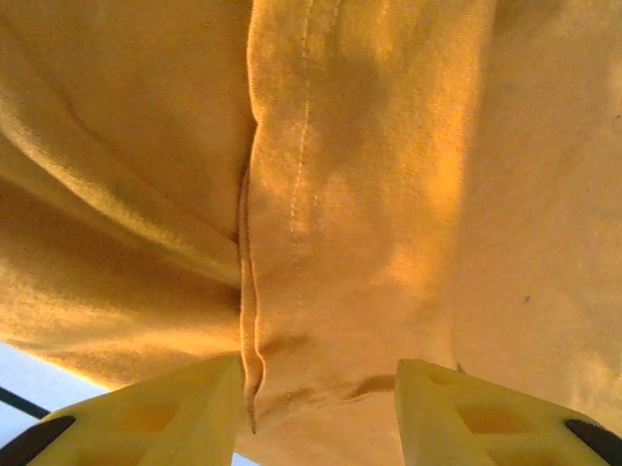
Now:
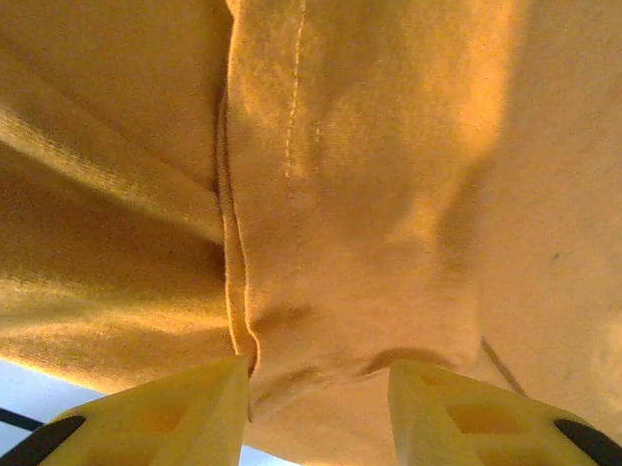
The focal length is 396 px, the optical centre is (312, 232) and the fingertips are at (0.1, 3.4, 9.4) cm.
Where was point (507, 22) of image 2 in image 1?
[461, 120]
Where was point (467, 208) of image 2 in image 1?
[438, 256]
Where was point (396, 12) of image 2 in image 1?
[377, 113]
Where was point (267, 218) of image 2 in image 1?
[275, 262]
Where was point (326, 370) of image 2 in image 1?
[320, 391]
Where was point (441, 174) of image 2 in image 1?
[415, 229]
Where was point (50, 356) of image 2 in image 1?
[99, 369]
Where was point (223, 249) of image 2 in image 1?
[240, 287]
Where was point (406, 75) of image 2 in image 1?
[385, 156]
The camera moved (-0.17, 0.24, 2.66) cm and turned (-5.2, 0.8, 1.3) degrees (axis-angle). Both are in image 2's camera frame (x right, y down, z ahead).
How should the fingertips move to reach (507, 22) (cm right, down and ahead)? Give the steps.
Match in image 1: (461, 120)
Lens distortion: small
Corrected for the turn = (461, 120) rotated by (5.2, -0.8, -1.3) degrees = (456, 77)
Parallax in y = 77 - 22 = 55 px
Pixels from centre = 77 - 232 = -155 px
Depth = (focal length × move down - pixels from centre × move ahead) / parallax = (396 × 0.24 - (-155) × 2.66) / 55 = (95.04 - (-412.3)) / 55 = 507.34 / 55 = 9.2 cm
Right of the camera = (x - centre x) × depth / focal length = (507 - 312) × 9.2 / 396 = 4.5 cm
Down from the camera = (y - centre y) × depth / focal length = (22 - 232) × 9.2 / 396 = -4.9 cm
From the fingertips = (right, down, depth) - fingertips = (4.5, -4.9, 9.2) - (0.1, 3.4, 9.4) = (4.4, -8.3, -0.2) cm
Between the fingers? no
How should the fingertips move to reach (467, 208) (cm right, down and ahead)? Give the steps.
Match in image 1: (438, 256)
Lens distortion: small
Corrected for the turn = (438, 256) rotated by (5.2, -0.8, -1.3) degrees = (432, 217)
Parallax in x = 432 - 467 = -35 px
Pixels from centre = 432 - 312 = 120 px
Depth = (focal length × move right - pixels from centre × move ahead) / parallax = (396 × (-0.17) - 120 × 2.66) / (-35) = (-67.32 - 319.2) / (-35) = -386.52 / (-35) = 11.0 cm
Right of the camera = (x - centre x) × depth / focal length = (467 - 312) × 11.0 / 396 = 4.3 cm
Down from the camera = (y - centre y) × depth / focal length = (208 - 232) × 11.0 / 396 = -0.7 cm
From the fingertips = (right, down, depth) - fingertips = (4.3, -0.7, 11.0) - (0.1, 3.4, 9.4) = (4.2, -4.1, 1.6) cm
Between the fingers? no
